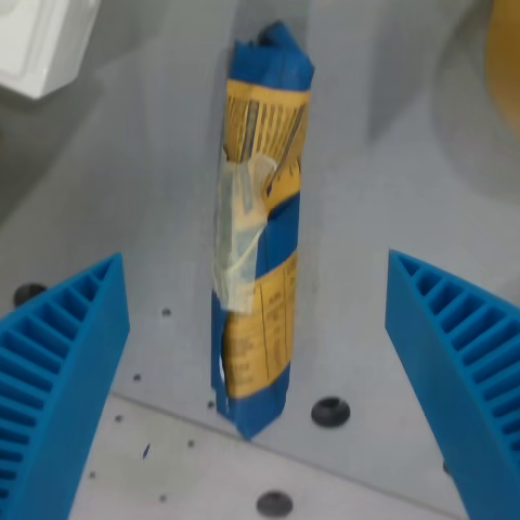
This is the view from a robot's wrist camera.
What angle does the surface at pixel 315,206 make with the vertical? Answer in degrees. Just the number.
90
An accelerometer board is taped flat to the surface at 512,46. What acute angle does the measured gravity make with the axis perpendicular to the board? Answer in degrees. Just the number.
90
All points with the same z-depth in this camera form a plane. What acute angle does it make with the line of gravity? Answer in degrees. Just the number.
66
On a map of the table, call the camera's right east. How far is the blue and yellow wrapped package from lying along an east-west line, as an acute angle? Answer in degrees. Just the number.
87
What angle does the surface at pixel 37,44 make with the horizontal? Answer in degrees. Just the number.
25
